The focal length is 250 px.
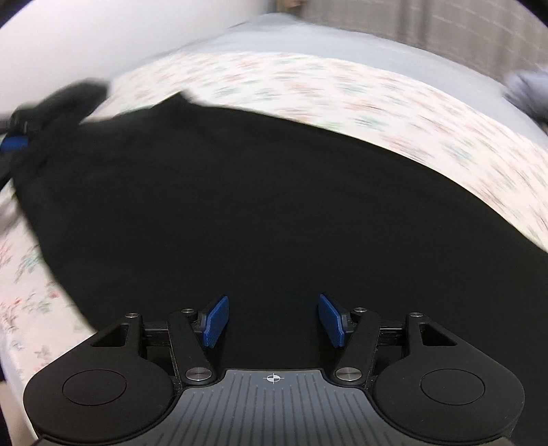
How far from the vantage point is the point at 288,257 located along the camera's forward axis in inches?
6.92

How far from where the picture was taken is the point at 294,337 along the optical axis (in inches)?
5.50

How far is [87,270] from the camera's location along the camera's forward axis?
0.582 ft

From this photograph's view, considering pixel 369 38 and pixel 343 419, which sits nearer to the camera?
pixel 343 419

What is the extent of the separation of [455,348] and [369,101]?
1.222 ft

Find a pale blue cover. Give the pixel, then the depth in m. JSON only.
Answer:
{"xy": [308, 38], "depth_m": 0.691}

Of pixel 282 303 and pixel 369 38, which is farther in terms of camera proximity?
pixel 369 38

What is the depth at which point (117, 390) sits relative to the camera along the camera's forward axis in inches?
1.75

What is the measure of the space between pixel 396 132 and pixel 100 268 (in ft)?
1.13

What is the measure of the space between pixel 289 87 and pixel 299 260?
1.083 ft

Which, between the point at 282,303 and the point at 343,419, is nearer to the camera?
the point at 343,419

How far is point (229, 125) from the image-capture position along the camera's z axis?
0.28 m

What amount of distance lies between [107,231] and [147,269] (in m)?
0.07

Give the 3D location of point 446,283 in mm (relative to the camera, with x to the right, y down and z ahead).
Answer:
(120, 31, 151)

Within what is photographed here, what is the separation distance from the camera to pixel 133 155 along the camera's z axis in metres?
0.27

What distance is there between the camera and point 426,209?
0.624ft

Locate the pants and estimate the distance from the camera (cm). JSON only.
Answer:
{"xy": [260, 206], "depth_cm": 20.5}

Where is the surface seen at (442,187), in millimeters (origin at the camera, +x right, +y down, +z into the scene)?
(157, -49, 204)

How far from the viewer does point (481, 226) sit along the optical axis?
0.581 feet

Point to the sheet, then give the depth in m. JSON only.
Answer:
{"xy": [343, 89], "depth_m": 0.360}
